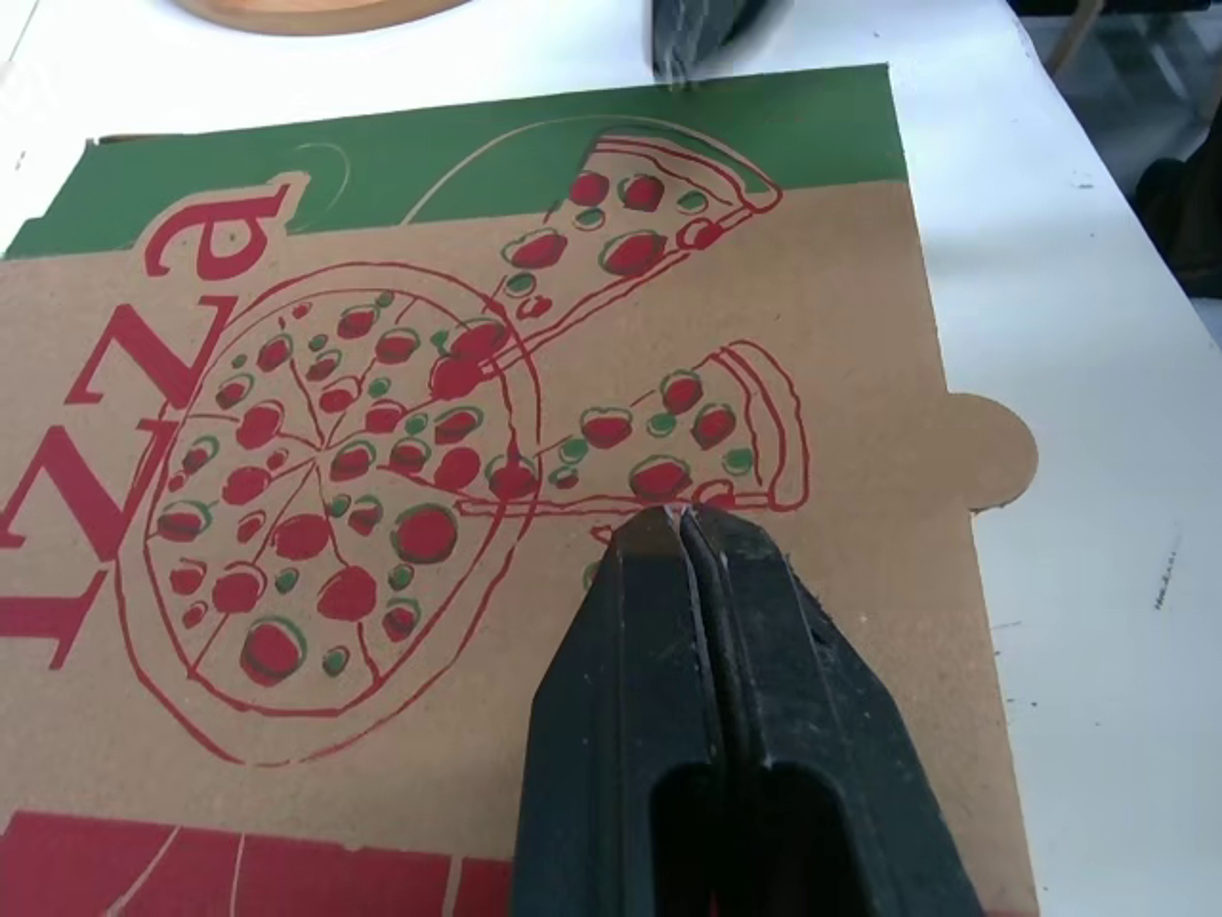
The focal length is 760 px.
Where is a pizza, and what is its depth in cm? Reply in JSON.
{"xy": [308, 572], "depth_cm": 11.7}
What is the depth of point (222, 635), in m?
0.114
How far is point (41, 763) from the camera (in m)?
0.107
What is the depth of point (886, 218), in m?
0.129
